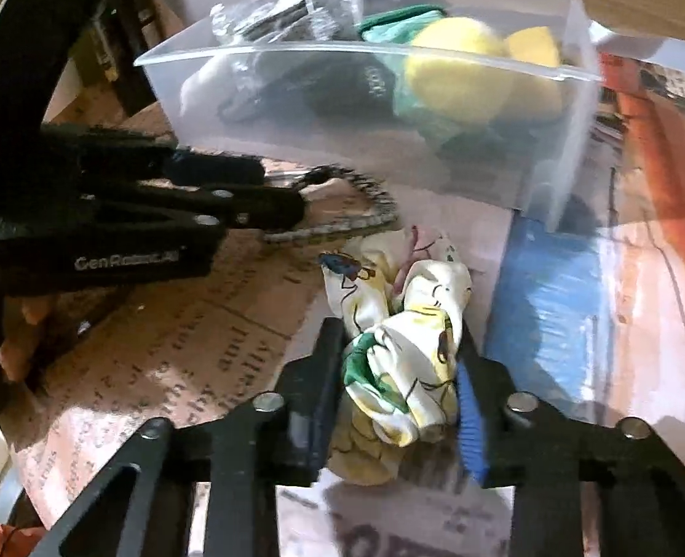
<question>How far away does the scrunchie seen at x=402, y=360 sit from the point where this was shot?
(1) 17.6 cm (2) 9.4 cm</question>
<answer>2</answer>
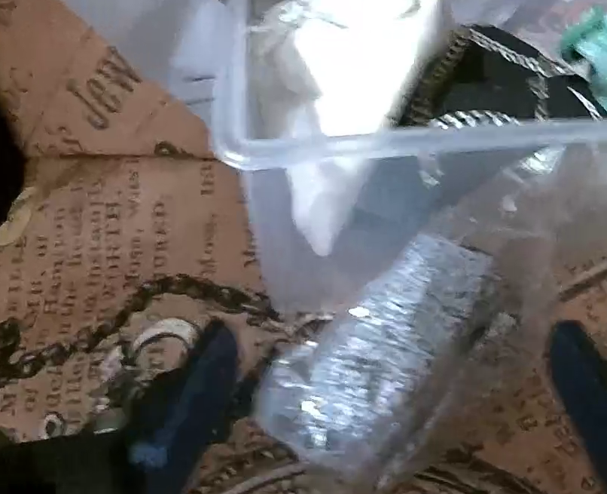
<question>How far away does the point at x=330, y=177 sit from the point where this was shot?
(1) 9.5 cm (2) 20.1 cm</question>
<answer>1</answer>
